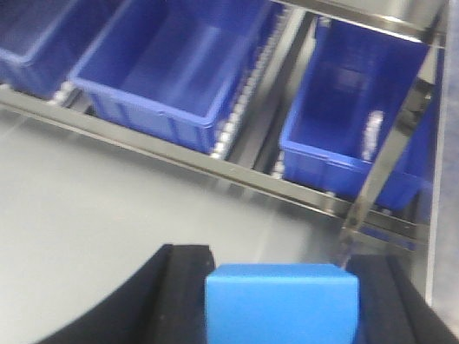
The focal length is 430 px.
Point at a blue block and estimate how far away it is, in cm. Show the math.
Position in the image: (282, 321)
Edge pixels: (208, 340), (352, 340)
Span in pixels = 352 - 208 = 144 px
True span ≈ 3.2 cm
Depth = focal length × true span / span in pixels = 430 × 3.2 / 144 = 9.6 cm
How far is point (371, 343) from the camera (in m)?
0.085
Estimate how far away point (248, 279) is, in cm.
9.4
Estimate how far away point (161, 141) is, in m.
0.993
